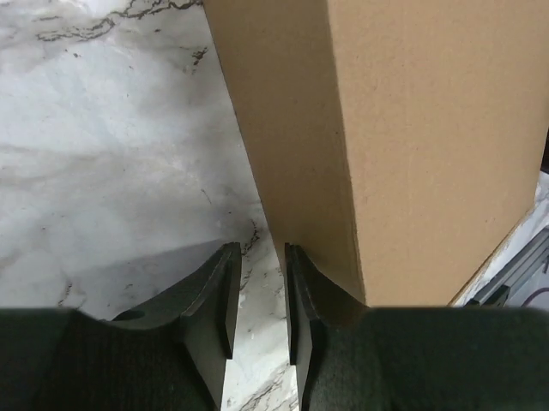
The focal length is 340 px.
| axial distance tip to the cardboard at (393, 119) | 0.3 inches |
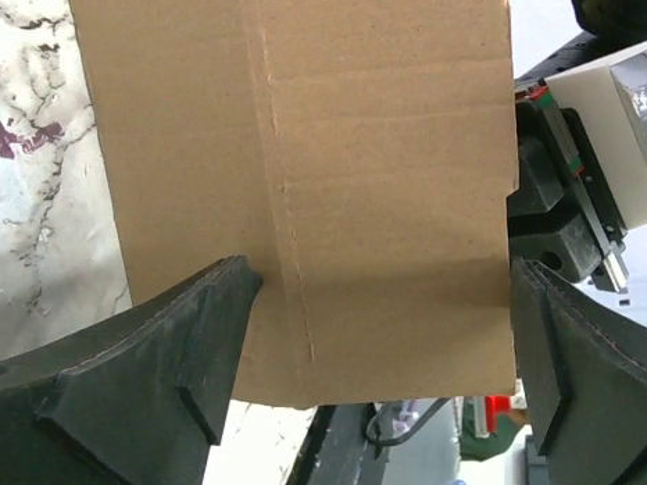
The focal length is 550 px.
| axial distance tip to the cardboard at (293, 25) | 1.8 inches |
